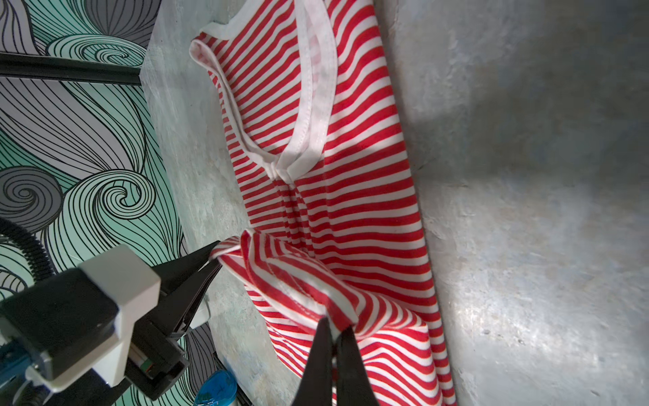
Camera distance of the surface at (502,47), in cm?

The depth is 9.1 cm.

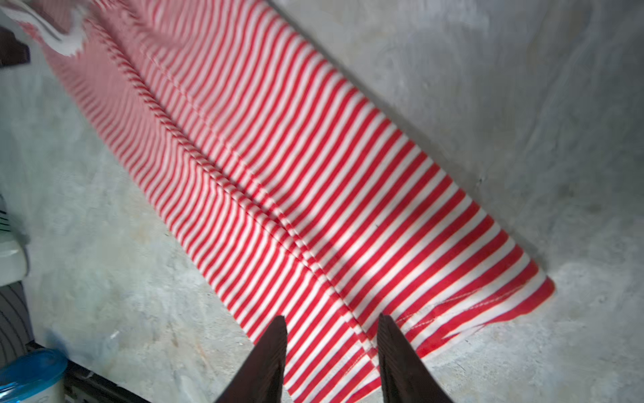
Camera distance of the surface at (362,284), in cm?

The depth is 15.8 cm.

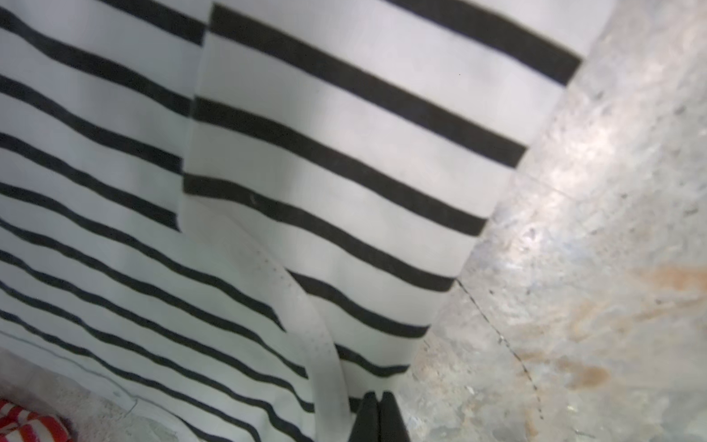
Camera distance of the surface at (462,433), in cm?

The depth is 11.6 cm.

